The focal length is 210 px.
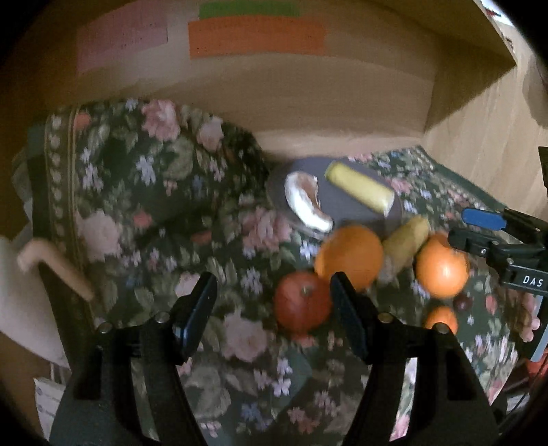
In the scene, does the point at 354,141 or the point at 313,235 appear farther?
the point at 354,141

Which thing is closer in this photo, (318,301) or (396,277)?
(318,301)

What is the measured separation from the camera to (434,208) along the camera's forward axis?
0.283 metres

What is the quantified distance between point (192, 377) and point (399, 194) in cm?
37.0

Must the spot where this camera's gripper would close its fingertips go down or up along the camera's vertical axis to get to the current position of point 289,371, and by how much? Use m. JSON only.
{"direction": "down", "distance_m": 0.079}

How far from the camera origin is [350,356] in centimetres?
13.9

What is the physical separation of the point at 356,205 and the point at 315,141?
0.155 m

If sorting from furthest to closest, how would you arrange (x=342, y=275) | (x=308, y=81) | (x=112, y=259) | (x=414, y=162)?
(x=414, y=162) → (x=308, y=81) → (x=112, y=259) → (x=342, y=275)

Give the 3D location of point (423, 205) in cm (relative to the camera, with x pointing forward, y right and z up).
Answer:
(28.7, 24.9, 2.6)

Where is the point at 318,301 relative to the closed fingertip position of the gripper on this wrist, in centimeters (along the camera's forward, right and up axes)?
(1.6, 3.3, -2.4)

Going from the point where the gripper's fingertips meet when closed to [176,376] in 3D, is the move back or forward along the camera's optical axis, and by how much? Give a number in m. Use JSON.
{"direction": "back", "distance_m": 0.085}

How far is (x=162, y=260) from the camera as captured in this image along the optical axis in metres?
0.205

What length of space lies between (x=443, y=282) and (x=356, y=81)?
34.2 cm

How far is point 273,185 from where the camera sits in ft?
0.927

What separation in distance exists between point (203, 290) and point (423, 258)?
8.05 inches

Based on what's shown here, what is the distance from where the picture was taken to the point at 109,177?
6.12 inches

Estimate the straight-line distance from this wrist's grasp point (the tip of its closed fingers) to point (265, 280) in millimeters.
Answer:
74

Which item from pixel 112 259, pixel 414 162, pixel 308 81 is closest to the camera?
pixel 112 259

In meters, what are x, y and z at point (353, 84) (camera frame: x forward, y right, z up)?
(0.299, 0.143, 0.244)

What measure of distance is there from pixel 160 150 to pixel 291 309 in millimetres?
190

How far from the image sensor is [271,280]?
201mm

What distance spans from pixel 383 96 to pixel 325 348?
43.3 centimetres

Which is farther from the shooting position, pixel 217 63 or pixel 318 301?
pixel 217 63

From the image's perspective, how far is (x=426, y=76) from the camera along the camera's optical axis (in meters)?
0.297

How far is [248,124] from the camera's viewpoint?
30.7cm

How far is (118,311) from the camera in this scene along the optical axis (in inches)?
6.35

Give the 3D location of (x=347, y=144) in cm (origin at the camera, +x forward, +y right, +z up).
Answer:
(38.4, 14.7, 15.3)
